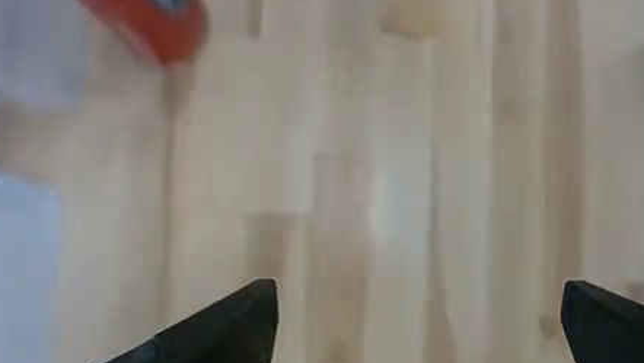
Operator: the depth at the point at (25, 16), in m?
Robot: Somewhere near 0.361 m.
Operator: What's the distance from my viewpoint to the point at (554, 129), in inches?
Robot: The camera is 14.0 in from the point at (554, 129).
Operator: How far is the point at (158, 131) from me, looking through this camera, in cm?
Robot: The depth is 35.2 cm.
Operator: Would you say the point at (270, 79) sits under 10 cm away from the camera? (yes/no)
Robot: no
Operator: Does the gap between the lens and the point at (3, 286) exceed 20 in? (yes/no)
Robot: no
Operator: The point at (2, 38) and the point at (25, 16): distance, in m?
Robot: Roughly 0.022 m.
